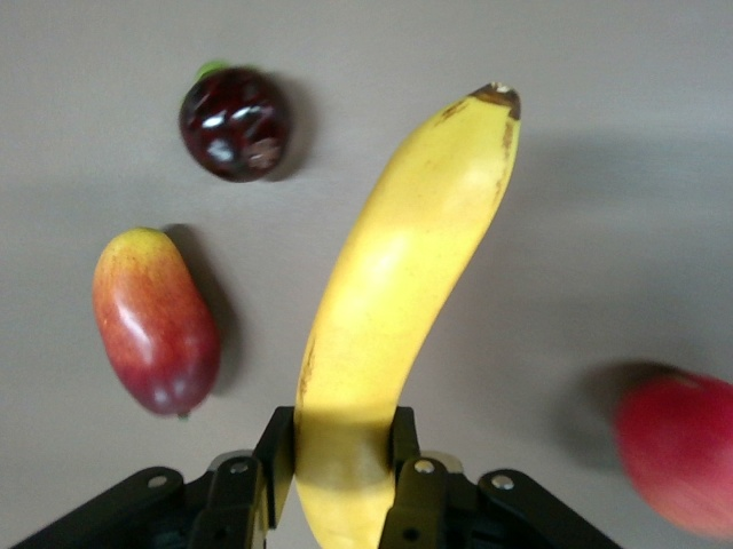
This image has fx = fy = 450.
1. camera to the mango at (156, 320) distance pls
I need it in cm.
25.7 cm.
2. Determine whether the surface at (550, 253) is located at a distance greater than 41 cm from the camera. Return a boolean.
False
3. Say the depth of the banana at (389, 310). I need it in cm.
12.6 cm.
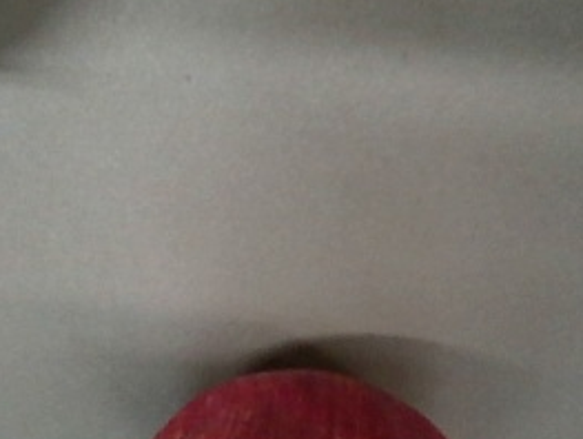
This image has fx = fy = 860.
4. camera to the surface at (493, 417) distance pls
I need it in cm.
17.3 cm.
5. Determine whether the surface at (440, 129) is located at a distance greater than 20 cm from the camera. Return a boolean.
False
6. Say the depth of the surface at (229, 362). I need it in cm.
17.5 cm.
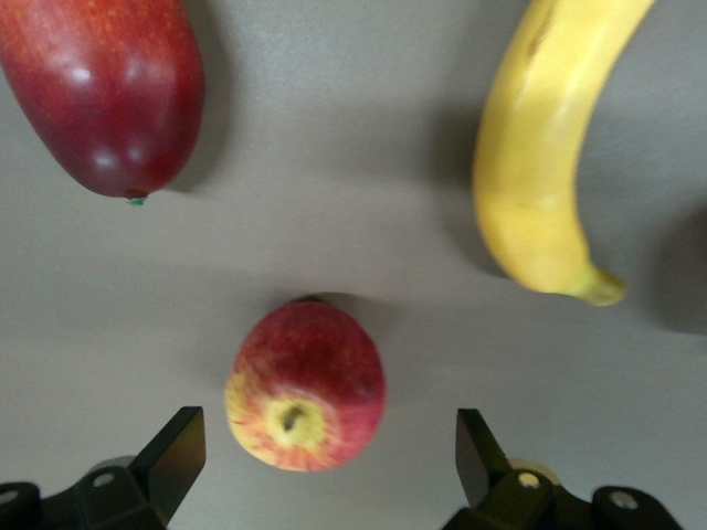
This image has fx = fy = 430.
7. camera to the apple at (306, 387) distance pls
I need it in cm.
16.8 cm.
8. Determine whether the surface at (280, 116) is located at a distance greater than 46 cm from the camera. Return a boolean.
False
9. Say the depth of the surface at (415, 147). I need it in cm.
19.7 cm.
